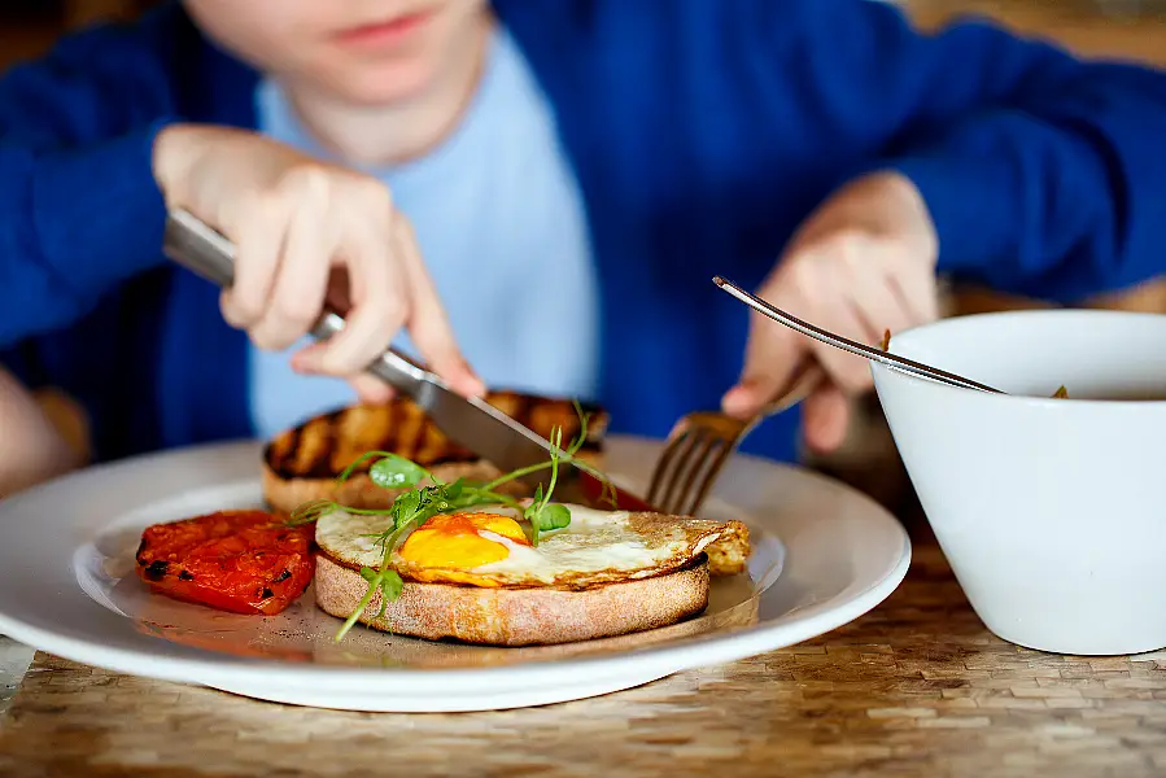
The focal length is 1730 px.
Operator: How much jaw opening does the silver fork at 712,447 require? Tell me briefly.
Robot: 2.1 cm, roughly.
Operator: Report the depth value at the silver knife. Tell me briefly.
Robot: The silver knife sits about 58.5 cm away.
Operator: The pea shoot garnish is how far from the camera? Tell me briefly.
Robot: Approximately 47.8 cm.
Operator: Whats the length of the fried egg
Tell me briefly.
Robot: Roughly 10.8 cm.
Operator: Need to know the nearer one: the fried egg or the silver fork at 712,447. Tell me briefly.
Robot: The fried egg, by the look of it.
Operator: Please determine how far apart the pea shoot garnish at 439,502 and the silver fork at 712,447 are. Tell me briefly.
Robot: It comes to 11.8 cm.
